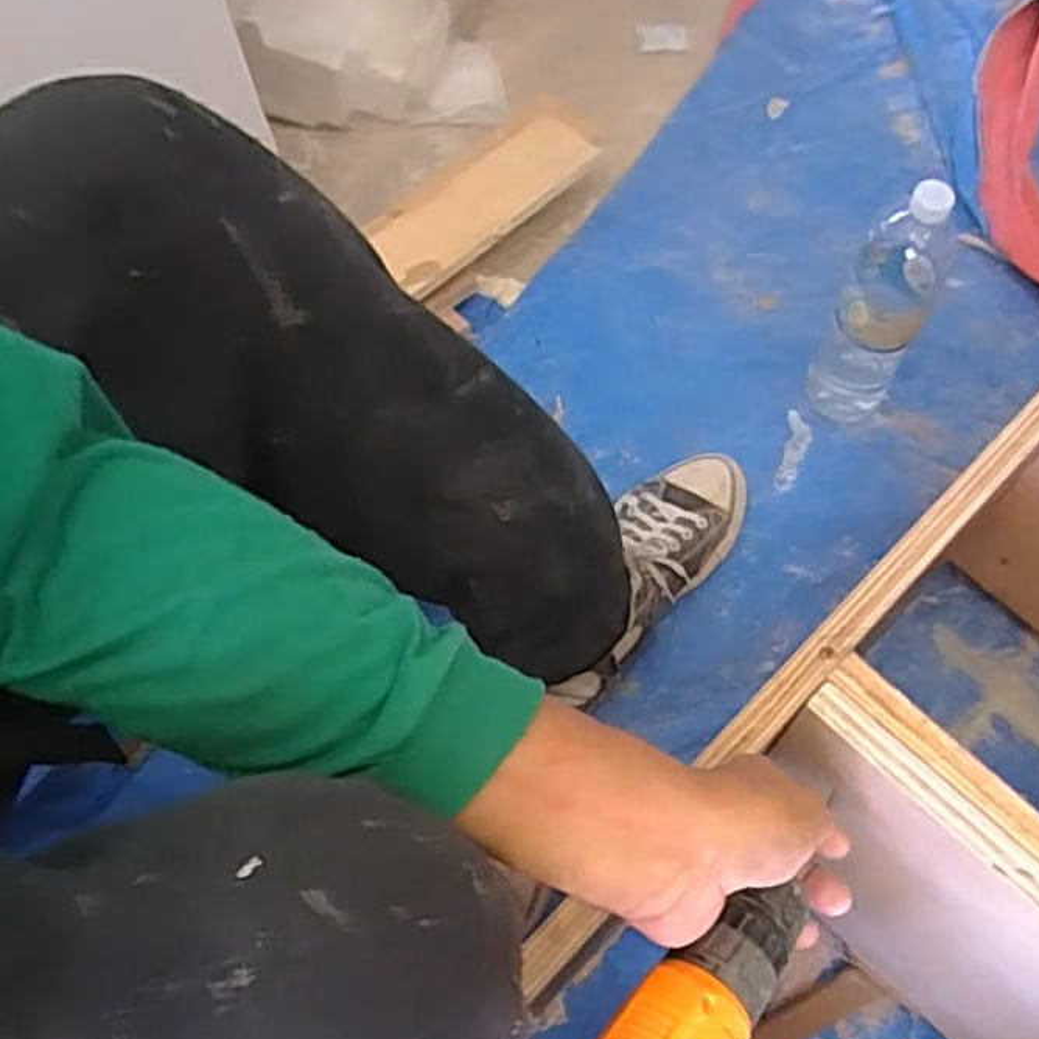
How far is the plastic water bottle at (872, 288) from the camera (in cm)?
83.5
